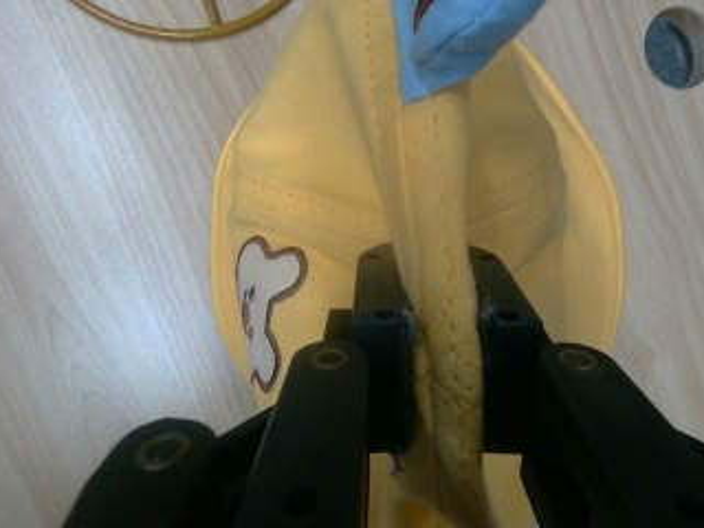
camera to the spot at [493, 223] longer than camera to the spot at [192, 271]? Answer: no
Find the hat. Give the pixel, then the depth in inches. Answer: [430, 199], 3.2 inches
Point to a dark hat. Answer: I'd need a view that shows the dark hat, and this one doesn't.
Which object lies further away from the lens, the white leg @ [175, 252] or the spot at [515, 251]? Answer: No white leg in view, so I can't say.
Between the spot at [452, 309] and the spot at [680, 295], which is at greater depth? Answer: the spot at [680, 295]
